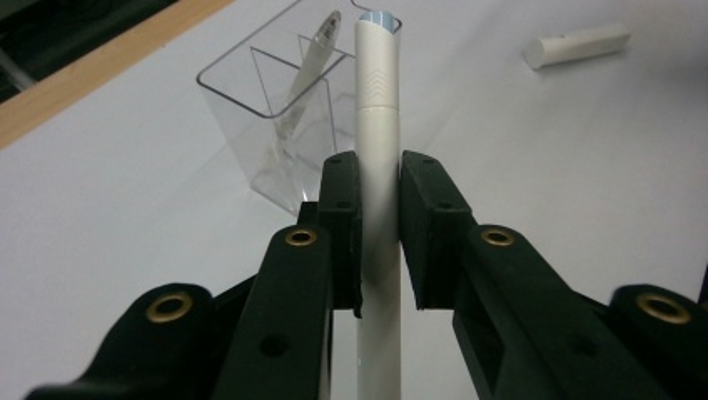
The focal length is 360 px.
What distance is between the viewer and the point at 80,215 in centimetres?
27.4

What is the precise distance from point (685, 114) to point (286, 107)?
1.074 ft

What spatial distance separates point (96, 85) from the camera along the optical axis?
0.386 metres

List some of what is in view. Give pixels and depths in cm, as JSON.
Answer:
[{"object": "short white cap", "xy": [576, 45], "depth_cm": 32.3}]

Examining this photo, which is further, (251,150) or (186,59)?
(186,59)

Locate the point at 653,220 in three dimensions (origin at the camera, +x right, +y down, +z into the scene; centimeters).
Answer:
(20.6, 1.5, 24.4)

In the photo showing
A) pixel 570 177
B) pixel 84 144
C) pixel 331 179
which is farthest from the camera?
pixel 84 144

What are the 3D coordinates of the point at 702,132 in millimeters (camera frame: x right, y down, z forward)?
(275, -53, 283)

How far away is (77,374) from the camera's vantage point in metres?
0.211

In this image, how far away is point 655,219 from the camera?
24.5 cm

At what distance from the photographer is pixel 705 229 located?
0.783 ft

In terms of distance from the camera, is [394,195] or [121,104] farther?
[121,104]

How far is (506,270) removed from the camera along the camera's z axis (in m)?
0.066

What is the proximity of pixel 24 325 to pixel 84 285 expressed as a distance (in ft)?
0.125

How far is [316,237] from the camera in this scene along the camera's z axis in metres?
0.075

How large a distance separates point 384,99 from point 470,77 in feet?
0.920

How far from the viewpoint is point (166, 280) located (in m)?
0.240

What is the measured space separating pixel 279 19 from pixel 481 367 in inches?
8.93
